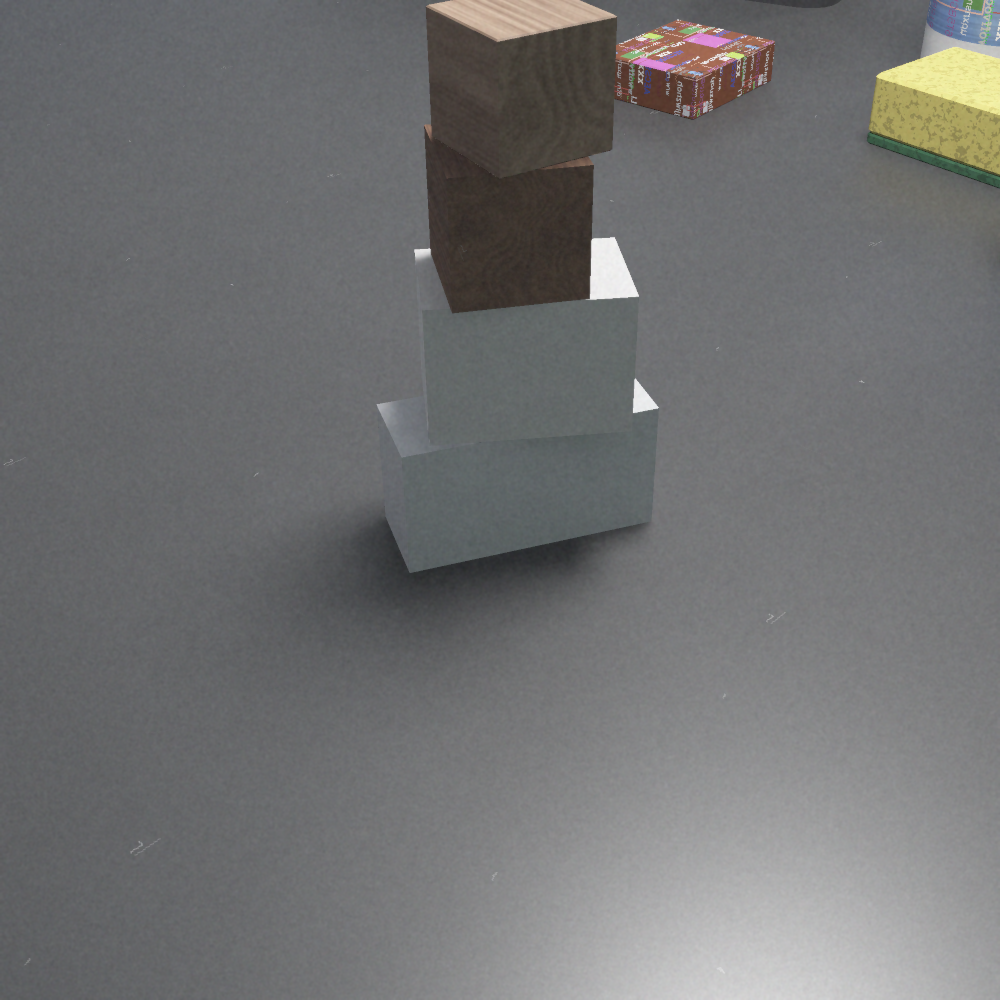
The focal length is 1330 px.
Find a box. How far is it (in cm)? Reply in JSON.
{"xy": [690, 68], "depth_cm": 79.7}
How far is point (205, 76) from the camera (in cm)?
87.8
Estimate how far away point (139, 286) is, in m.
0.634
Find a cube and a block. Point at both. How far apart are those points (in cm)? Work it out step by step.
Cube: at (508, 231), depth ~ 39.0 cm
Block: at (530, 360), depth ~ 41.8 cm
Offset across the image ~ 3.6 cm
Depth offset = 41.8 - 39.0 = 2.8 cm
Straight-line distance = sqrt(offset across the image**2 + depth offset**2) = sqrt(3.6**2 + 2.8**2) = 4.6 cm
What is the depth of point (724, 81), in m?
0.810
